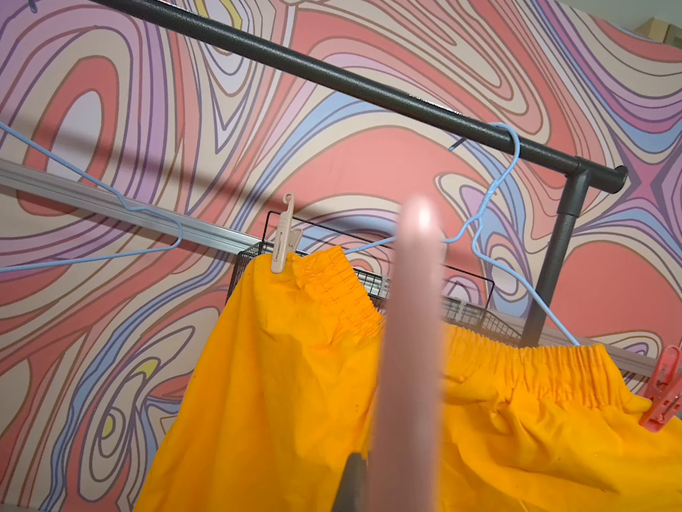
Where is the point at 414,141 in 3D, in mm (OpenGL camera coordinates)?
(123, 175, -589)

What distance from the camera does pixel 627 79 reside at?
59.4 centimetres

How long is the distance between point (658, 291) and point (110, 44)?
0.96 metres

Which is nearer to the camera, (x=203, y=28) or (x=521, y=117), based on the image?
(x=203, y=28)

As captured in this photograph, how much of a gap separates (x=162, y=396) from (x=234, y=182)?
0.34 metres

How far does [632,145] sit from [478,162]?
0.28 metres

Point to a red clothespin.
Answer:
(672,389)

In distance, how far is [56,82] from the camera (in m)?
0.53

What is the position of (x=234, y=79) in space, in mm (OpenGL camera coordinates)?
(-158, 247, -561)

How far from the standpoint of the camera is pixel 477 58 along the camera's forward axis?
0.59 meters

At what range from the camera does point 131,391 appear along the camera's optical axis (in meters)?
0.57

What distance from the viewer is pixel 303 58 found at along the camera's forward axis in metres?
0.29

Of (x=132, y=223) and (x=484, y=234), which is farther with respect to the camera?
(x=484, y=234)

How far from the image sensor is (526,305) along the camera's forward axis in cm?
60.6

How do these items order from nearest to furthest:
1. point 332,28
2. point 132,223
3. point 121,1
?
point 121,1
point 132,223
point 332,28

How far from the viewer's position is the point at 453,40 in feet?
1.94

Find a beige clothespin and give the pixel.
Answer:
[283, 239]

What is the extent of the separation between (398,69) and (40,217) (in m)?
0.58

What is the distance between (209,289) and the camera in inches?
22.68
